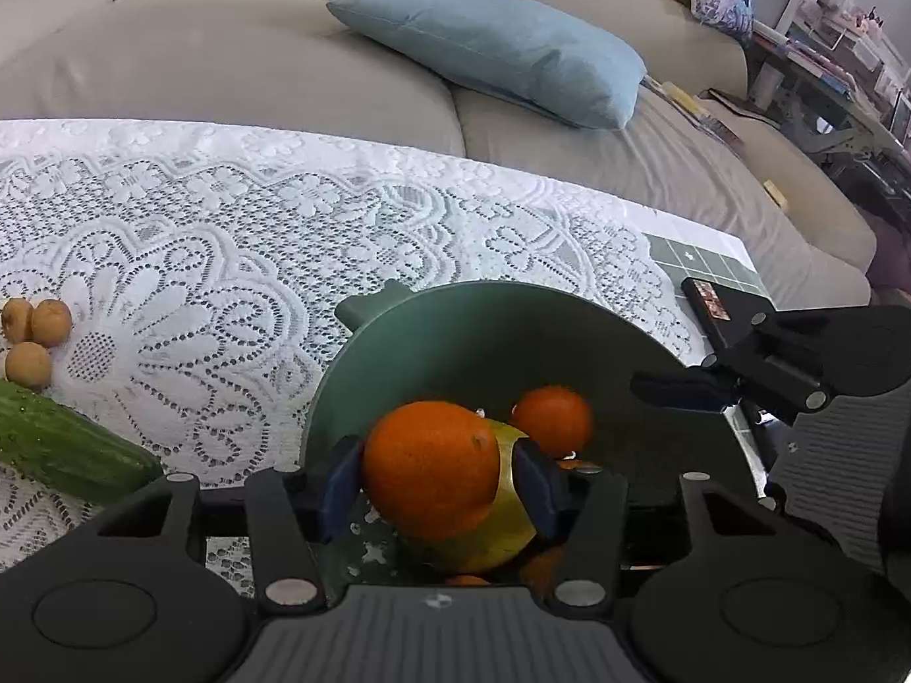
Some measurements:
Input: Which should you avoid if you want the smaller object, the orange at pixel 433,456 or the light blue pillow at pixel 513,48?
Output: the light blue pillow
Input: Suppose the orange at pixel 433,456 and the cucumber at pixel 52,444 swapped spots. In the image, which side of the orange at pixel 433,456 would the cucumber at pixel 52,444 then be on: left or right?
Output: right
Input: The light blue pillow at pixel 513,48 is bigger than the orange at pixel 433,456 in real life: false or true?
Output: true
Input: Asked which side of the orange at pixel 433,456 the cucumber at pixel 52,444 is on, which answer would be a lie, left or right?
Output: right
